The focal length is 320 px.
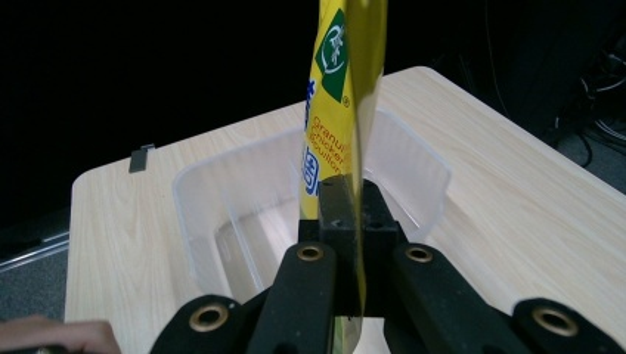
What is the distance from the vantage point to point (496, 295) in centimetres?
30.0

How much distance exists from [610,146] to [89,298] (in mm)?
1875

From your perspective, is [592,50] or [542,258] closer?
[542,258]

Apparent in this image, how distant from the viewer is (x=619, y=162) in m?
1.321

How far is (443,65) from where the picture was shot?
138.1cm

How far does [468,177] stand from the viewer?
15.83 inches

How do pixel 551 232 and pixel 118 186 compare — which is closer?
pixel 551 232

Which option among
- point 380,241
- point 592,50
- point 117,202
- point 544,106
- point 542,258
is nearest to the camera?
point 380,241

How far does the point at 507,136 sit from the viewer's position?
1.478 ft

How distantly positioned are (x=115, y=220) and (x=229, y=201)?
0.151 metres

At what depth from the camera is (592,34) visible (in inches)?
40.18

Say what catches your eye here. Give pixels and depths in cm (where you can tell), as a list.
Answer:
- pouch (340,95)
- bin (222,199): 34.9 cm

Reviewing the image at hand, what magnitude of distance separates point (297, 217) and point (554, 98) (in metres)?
1.271

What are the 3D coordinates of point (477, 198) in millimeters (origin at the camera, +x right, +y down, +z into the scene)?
(196, 25, 380)

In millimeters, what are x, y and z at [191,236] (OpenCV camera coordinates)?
(-104, 51, 275)

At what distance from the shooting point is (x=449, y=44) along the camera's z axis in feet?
4.355

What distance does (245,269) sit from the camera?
33.3 cm

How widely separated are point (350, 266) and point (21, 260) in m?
1.447
